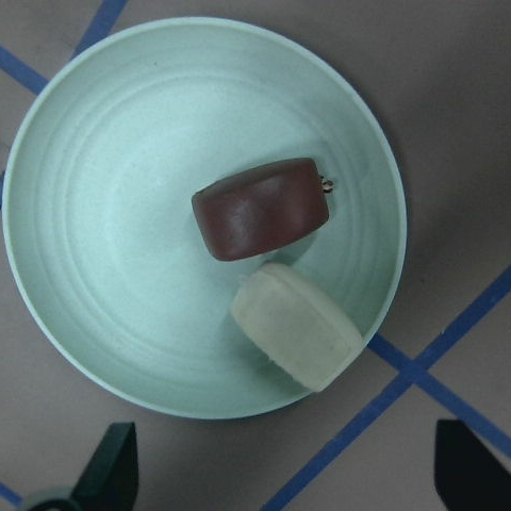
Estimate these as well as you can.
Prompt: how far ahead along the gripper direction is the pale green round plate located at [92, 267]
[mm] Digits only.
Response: 112

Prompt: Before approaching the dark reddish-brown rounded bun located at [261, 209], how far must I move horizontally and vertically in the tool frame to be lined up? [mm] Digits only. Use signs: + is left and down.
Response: 5, -72

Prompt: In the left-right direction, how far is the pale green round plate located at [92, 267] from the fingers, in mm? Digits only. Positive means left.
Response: 95

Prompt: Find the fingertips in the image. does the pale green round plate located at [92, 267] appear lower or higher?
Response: higher

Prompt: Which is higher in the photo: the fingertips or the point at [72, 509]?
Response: the fingertips

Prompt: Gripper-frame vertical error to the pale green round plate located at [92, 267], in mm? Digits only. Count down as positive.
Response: -40

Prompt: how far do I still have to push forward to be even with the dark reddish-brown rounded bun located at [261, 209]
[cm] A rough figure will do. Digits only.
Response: 6

